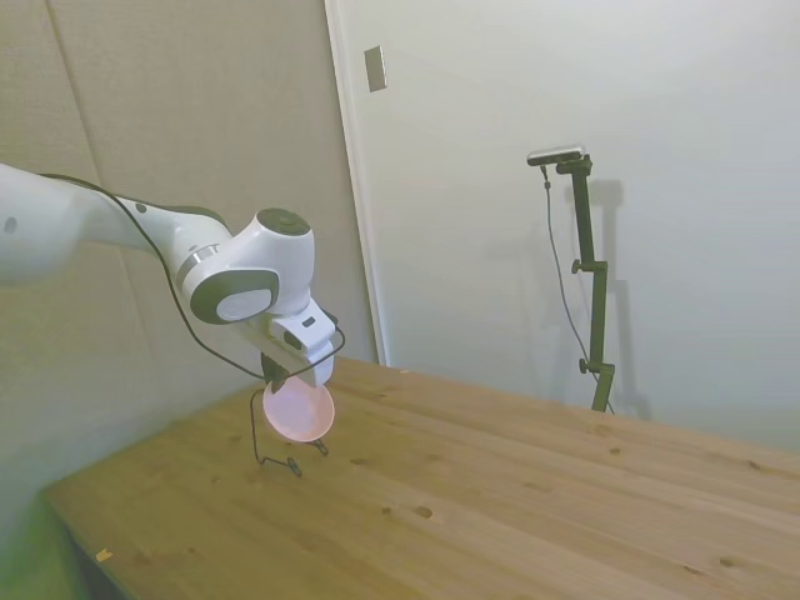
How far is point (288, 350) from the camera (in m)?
0.743
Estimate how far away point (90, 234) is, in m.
0.556
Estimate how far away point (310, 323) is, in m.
0.706
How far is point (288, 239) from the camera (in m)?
0.613
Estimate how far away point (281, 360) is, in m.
0.765
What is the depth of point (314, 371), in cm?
72.0
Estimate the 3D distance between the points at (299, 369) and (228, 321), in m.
0.169
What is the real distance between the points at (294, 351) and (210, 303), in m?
0.183
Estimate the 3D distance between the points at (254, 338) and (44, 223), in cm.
38.4
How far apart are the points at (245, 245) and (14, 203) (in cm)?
23.5
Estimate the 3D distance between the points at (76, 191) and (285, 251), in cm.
22.5
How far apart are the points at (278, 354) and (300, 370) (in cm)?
4.7
